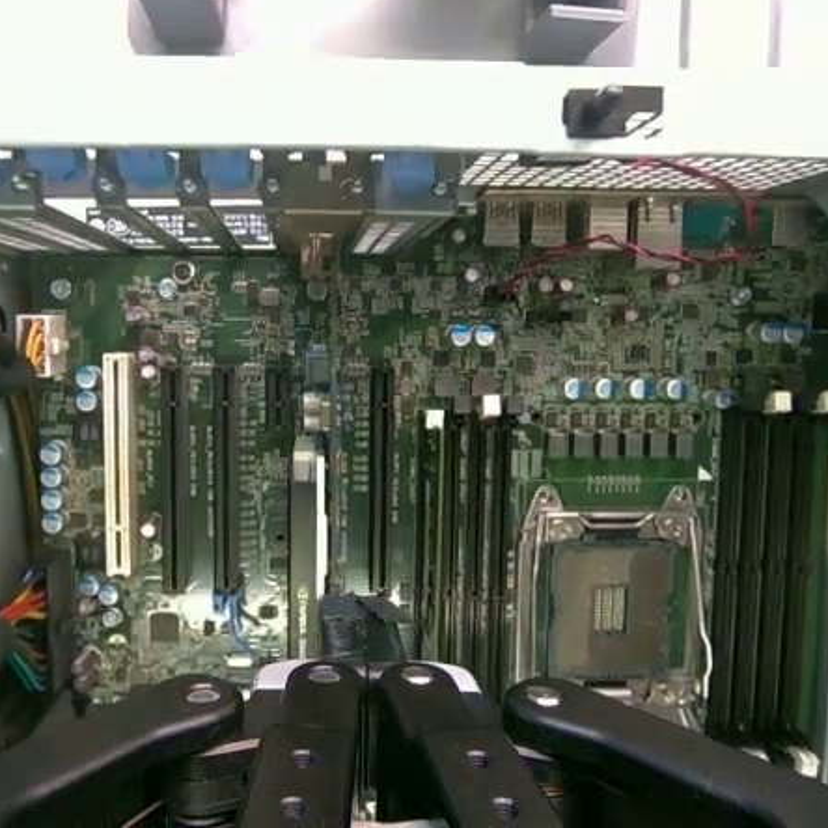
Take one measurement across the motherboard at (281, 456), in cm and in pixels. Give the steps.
Actual span ≈ 27.4 cm
Endpoints: (39, 459), (723, 453)
Apparent span = √((723 - 39)² + (459 - 453)²) = 684 px
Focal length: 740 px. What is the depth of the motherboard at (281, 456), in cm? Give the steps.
Distance from the camera = focal length · actual span / apparent span = 740 · 27.4 / 684 = 29.6 cm
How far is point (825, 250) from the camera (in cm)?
29.4
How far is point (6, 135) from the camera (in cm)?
13.6
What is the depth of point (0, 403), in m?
0.275
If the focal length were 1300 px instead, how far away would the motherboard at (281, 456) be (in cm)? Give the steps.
Distance from the camera = focal length · actual span / apparent span = 1300 · 27.4 / 684 = 52.1 cm
